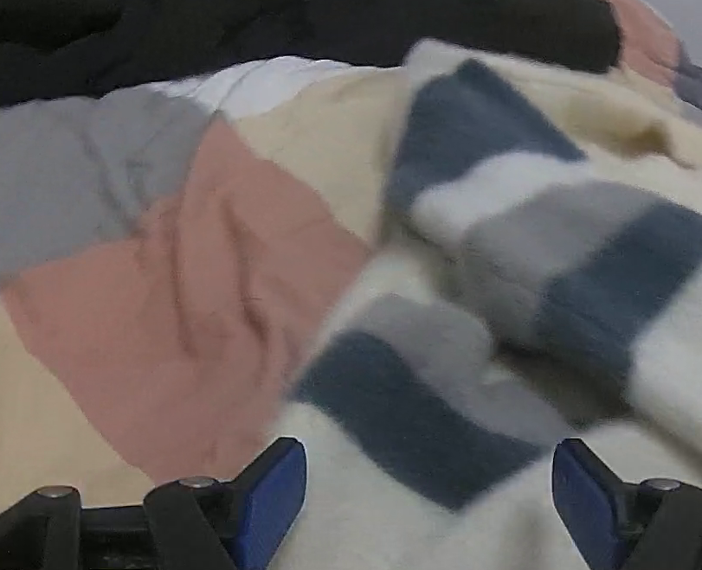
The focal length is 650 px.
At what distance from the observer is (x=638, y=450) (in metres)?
0.210

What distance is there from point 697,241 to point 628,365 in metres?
0.080

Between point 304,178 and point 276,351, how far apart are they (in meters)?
0.132

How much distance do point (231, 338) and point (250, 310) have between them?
16mm

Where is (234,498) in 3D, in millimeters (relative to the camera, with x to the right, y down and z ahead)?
(-20, 35, 105)

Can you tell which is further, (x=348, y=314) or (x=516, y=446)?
(x=348, y=314)

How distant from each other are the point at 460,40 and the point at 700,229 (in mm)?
307

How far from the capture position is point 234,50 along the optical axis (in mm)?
454

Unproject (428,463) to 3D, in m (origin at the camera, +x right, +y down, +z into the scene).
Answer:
(0.025, 0.059, 0.210)

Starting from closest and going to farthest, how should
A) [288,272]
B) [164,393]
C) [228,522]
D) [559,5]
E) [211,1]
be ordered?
[228,522], [164,393], [288,272], [211,1], [559,5]

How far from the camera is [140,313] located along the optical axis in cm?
28.6

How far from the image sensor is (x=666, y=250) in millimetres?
246

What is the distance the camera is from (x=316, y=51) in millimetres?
474

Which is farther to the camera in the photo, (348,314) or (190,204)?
(190,204)

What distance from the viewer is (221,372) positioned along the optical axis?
0.259 m

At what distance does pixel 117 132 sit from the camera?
382 millimetres

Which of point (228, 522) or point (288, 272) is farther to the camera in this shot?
point (288, 272)

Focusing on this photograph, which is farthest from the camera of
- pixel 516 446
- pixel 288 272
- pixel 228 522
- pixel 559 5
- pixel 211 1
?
pixel 559 5

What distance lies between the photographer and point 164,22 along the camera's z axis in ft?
1.376

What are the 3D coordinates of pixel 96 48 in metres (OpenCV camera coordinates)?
(-0.176, -0.159, 0.403)

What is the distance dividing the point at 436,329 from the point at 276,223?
0.120 meters

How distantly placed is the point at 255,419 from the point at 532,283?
0.112 m

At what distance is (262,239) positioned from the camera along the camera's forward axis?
31.5 centimetres
